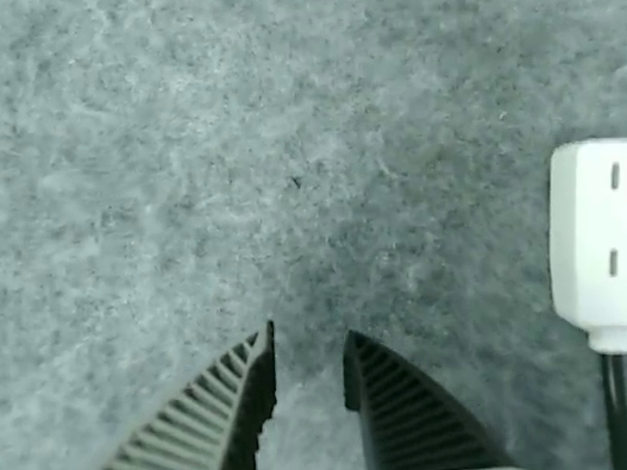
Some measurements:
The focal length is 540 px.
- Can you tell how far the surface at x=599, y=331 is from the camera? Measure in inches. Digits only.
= 5.1
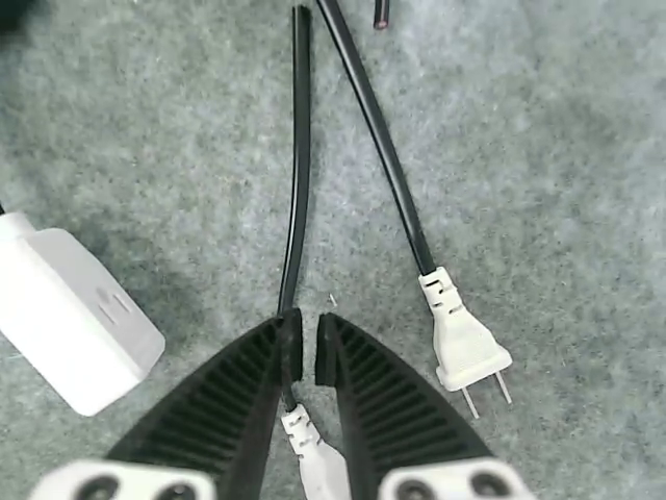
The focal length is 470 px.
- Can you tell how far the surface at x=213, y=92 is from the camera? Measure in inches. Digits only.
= 5.7
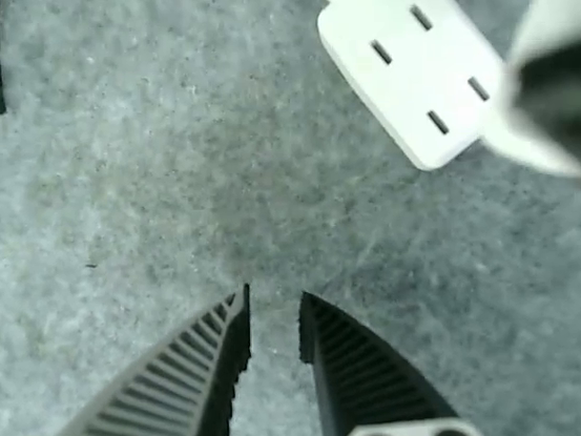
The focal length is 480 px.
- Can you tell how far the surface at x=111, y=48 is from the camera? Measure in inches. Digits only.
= 5.3
